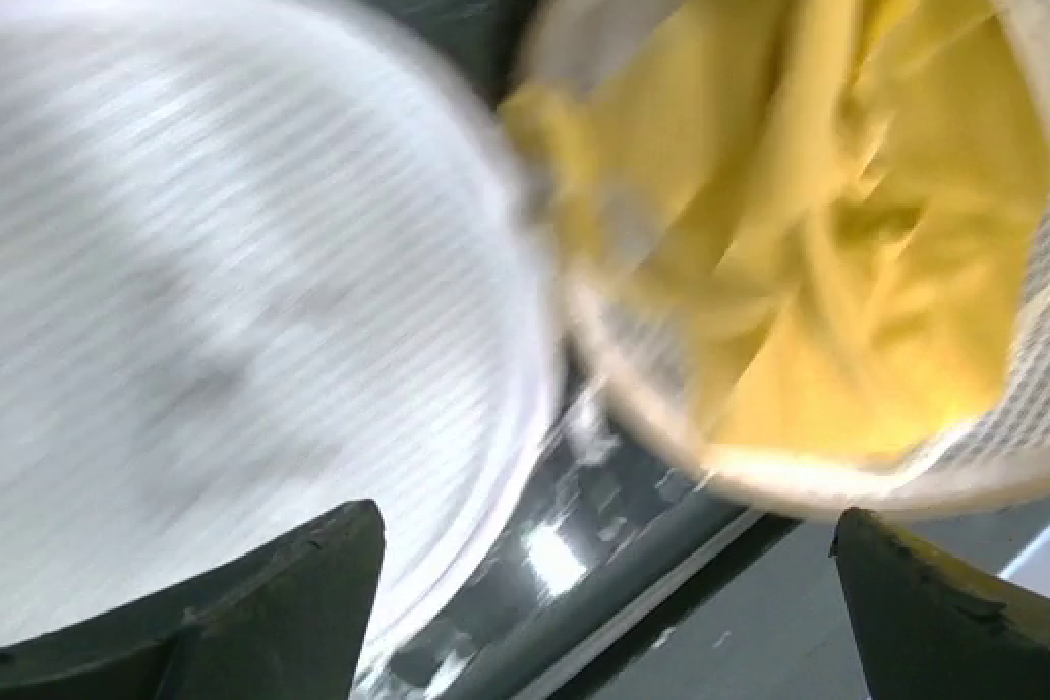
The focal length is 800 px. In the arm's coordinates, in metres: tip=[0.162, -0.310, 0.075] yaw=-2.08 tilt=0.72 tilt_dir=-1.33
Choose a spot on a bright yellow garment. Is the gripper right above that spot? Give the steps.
Bright yellow garment: at (825, 127)
Where the gripper would land: (475, 410)
Error right in the image: about 0.040 m
Error up in the image: about 0.070 m
Image right, in the arm's axes = (cos(yaw), sin(yaw)) = (cos(-2.08), sin(-2.08)) = (-0.487, -0.873)
Image up, in the arm's axes = (-sin(yaw), cos(yaw)) = (0.873, -0.487)
Move = error right * image right + error up * image up = 0.040 * (-0.487, -0.873) + 0.070 * (0.873, -0.487) = (0.042, -0.069) m
Target = tip + move = (0.162, -0.310) + (0.042, -0.069) = (0.204, -0.379) m
Length of the move = sqrt(0.042^2 + (-0.069)^2) = 0.081 m
Lined up (within 0.02 m)? 0.081 >= 0.02, so no
